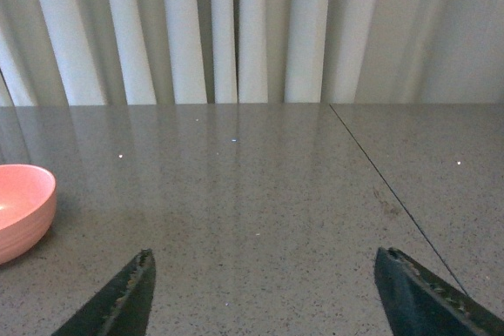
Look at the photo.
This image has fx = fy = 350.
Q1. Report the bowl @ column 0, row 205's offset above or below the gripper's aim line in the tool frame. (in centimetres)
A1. 14.6 down

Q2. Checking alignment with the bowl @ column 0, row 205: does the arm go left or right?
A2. left

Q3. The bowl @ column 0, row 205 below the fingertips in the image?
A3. no

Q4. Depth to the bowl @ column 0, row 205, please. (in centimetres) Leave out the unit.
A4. 37.9

